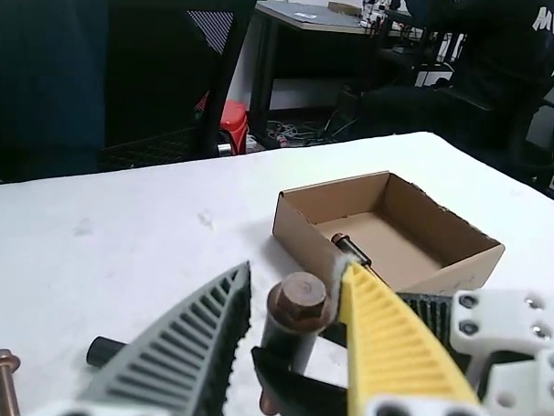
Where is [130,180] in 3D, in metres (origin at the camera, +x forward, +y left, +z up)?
(0.406, 0.144, 0.027)

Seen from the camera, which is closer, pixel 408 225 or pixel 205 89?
pixel 408 225

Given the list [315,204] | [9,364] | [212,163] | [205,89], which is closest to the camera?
[9,364]

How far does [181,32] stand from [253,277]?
38.6cm

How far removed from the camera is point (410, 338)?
0.296 feet

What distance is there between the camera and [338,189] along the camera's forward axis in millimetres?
411

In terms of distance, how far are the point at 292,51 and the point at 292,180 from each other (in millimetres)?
1545

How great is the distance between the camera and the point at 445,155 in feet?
2.01

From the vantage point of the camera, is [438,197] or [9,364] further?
[438,197]

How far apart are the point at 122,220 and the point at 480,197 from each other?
0.43 m

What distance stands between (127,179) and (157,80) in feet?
0.74

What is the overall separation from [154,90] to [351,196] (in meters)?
0.33

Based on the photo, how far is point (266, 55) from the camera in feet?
5.58

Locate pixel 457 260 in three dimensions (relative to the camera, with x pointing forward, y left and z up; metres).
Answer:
(0.394, -0.170, -0.049)

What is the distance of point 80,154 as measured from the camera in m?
0.46

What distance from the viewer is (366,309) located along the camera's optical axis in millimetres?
100

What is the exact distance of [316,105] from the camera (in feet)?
6.84

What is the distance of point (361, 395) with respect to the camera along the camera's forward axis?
76 mm

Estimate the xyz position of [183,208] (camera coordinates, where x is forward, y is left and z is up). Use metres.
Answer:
(0.388, 0.088, 0.000)

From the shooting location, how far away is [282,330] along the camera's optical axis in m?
0.11

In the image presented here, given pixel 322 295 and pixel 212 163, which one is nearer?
pixel 322 295

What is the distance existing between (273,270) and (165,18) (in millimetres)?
379

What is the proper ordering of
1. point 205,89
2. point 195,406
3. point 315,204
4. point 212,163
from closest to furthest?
point 195,406 < point 315,204 < point 212,163 < point 205,89
